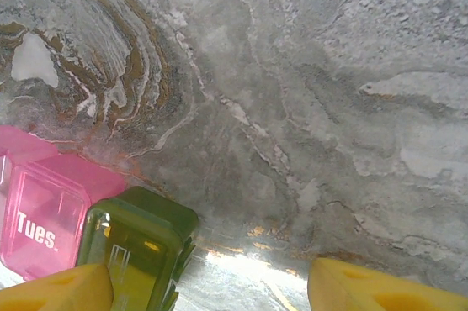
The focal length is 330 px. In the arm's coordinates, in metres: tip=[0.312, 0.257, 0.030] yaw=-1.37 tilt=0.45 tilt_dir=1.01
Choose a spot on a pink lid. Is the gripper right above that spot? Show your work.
Pink lid: pixel (54, 190)
Where the gripper would land: (224, 254)
Offset right in the image ≈ -0.044 m
Offset up in the image ≈ 0.024 m
Image right, in the arm's axes = (cos(yaw), sin(yaw)) = (cos(-1.37), sin(-1.37)) = (0.199, -0.980)
Image up, in the arm's axes = (-sin(yaw), cos(yaw)) = (0.980, 0.199)
Move = offset right · image right + offset up · image up = -0.044 · (0.199, -0.980) + 0.024 · (0.980, 0.199) = (0.015, 0.048) m
New position = tip + move = (0.312, 0.257) + (0.015, 0.048) = (0.327, 0.305) m
Length of the move = √(0.015² + 0.048²) = 0.050 m
Lined up (within 0.02 m)? 0.050 ≥ 0.02, so no
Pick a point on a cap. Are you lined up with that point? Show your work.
Cap: pixel (140, 232)
Where the gripper would land: (224, 254)
Offset right in the image ≈ -0.016 m
Offset up in the image ≈ 0.015 m
Image right, in the arm's axes = (cos(yaw), sin(yaw)) = (cos(-1.37), sin(-1.37)) = (0.199, -0.980)
Image up, in the arm's axes = (-sin(yaw), cos(yaw)) = (0.980, 0.199)
Move = offset right · image right + offset up · image up = -0.016 · (0.199, -0.980) + 0.015 · (0.980, 0.199) = (0.012, 0.019) m
New position = tip + move = (0.312, 0.257) + (0.012, 0.019) = (0.324, 0.276) m
Length of the move = √(0.012² + 0.019²) = 0.022 m
Lined up (within 0.02 m)? 0.022 ≥ 0.02, so no
